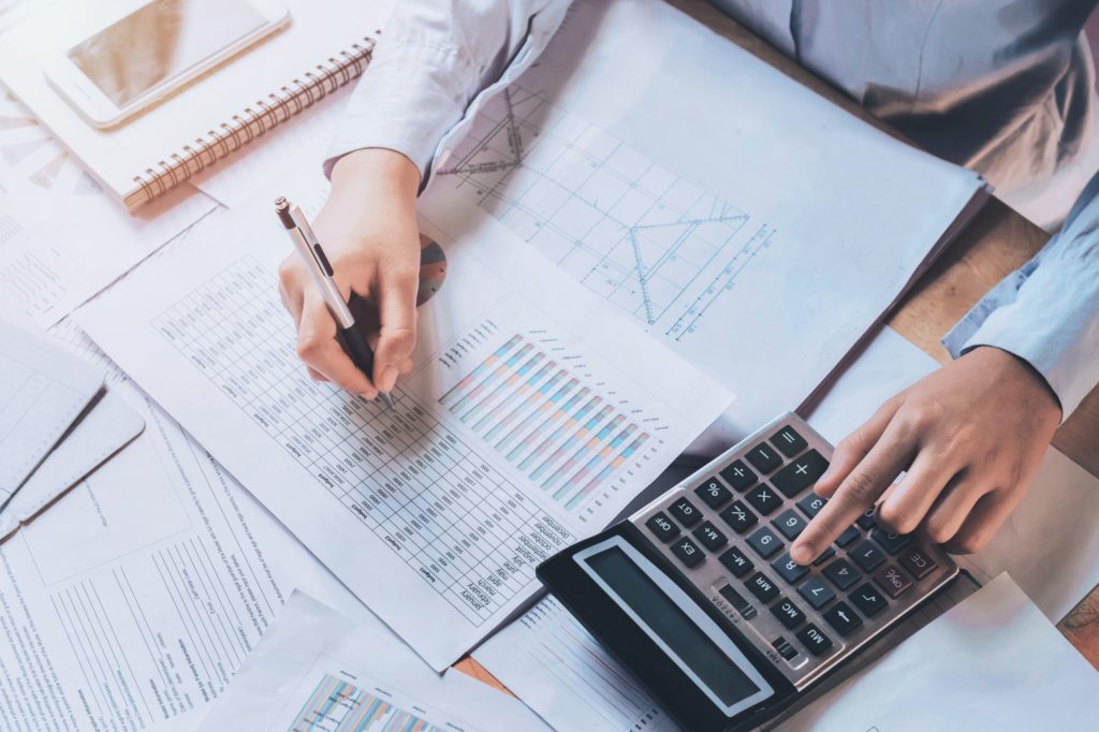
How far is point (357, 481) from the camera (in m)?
0.567
